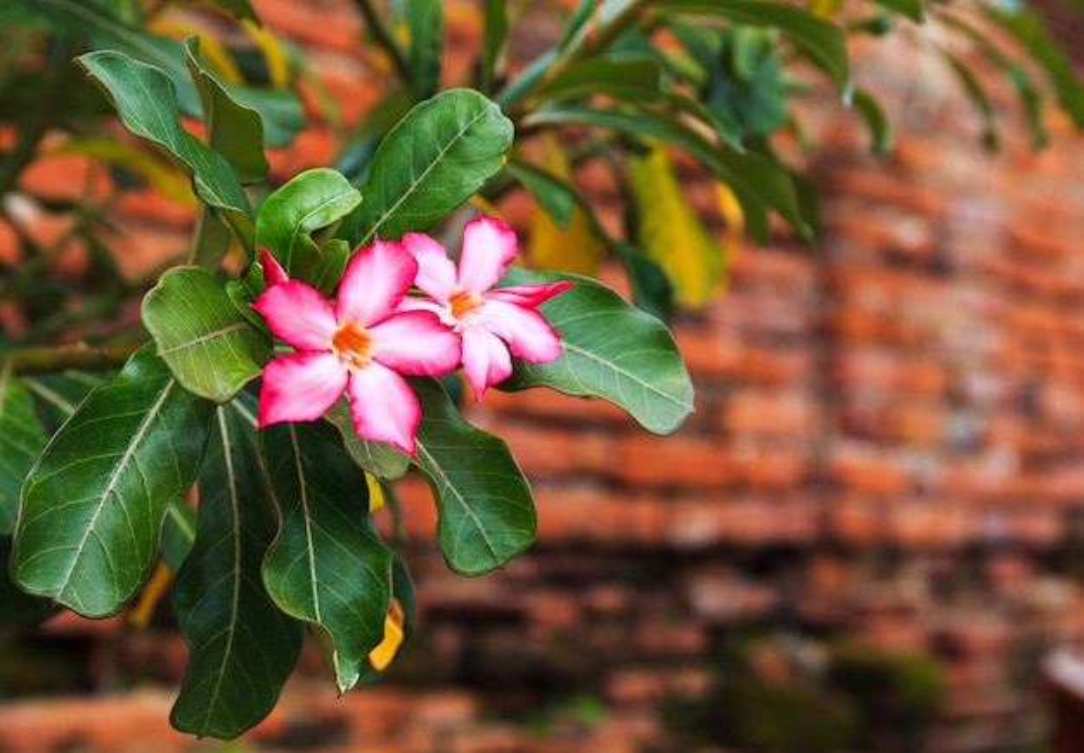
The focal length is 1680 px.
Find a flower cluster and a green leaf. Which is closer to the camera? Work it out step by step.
Flower cluster: pixel (399, 329), depth: about 49.8 cm
Green leaf: pixel (232, 591), depth: about 57.1 cm
Comparison: 49.8 < 57.1
Closer: flower cluster
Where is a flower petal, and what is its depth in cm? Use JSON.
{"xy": [300, 386], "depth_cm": 48.4}
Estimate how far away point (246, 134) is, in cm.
57.6
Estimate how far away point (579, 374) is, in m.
0.564
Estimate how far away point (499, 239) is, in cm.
53.9
